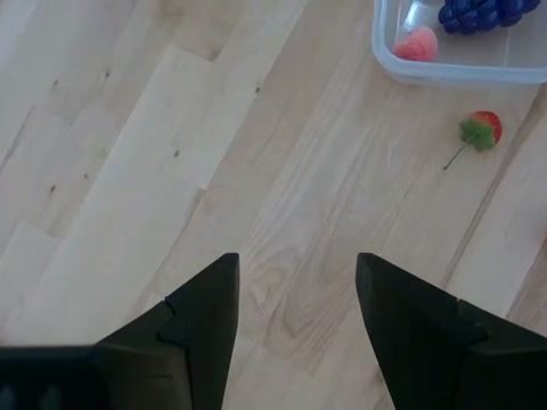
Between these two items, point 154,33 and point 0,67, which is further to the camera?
point 0,67

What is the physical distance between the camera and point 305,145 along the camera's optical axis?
288mm

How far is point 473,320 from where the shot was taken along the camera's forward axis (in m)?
0.066

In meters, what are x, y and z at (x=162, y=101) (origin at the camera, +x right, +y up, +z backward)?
(-0.094, 0.087, -0.311)

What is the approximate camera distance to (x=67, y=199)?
314 millimetres

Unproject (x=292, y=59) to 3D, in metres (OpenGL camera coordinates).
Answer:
(0.015, 0.117, -0.298)

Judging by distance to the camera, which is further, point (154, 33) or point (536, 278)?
point (154, 33)

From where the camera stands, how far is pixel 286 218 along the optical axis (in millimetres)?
283

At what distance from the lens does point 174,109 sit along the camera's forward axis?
12.14 inches

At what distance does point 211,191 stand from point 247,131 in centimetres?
5.6

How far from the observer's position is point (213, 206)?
293 millimetres

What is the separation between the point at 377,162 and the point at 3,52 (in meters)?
0.358

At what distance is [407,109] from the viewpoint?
0.279 metres

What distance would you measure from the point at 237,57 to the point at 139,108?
94 millimetres

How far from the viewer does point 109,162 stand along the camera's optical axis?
31.2 cm

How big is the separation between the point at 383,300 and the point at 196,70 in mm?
276

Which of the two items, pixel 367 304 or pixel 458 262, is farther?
pixel 458 262
